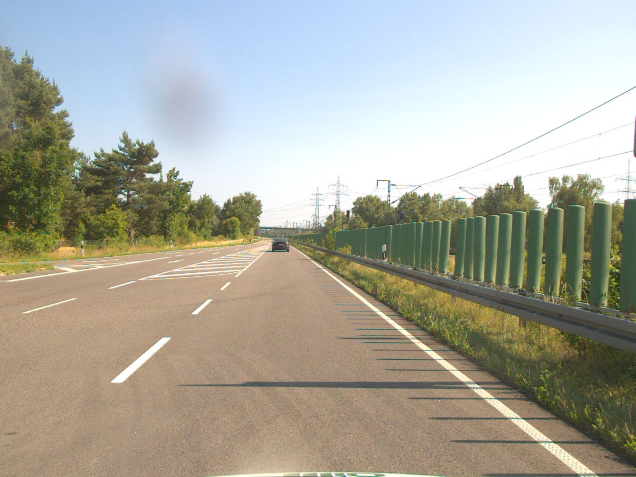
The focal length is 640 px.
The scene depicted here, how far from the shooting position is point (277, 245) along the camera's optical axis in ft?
219

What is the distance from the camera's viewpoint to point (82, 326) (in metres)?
10.8

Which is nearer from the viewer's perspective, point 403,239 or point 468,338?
point 468,338

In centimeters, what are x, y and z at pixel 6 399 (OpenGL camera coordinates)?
(-293, -145, -599)

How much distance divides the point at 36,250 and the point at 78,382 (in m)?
36.8

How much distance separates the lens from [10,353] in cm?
840

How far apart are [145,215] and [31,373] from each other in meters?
65.7

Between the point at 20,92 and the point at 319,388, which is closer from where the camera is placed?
the point at 319,388

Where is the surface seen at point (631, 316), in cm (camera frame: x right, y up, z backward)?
(344, -82, -717)

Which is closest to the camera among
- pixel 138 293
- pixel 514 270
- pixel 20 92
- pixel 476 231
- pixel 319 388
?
pixel 319 388

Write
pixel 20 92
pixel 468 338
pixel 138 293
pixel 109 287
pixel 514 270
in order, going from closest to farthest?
pixel 468 338 < pixel 514 270 < pixel 138 293 < pixel 109 287 < pixel 20 92

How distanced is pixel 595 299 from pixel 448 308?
550cm

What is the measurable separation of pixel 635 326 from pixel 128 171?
67.0 metres

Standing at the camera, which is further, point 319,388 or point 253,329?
point 253,329

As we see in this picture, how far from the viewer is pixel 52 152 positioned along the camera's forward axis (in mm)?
43118

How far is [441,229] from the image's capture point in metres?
15.8

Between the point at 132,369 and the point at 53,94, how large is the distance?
48003 millimetres

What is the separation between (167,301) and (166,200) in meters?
56.2

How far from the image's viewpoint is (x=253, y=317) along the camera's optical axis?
479 inches

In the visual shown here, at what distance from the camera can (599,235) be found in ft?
25.7

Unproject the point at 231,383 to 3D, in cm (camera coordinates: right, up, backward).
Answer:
(-91, -145, -672)

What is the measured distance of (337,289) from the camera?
19254 millimetres

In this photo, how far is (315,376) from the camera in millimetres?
7245
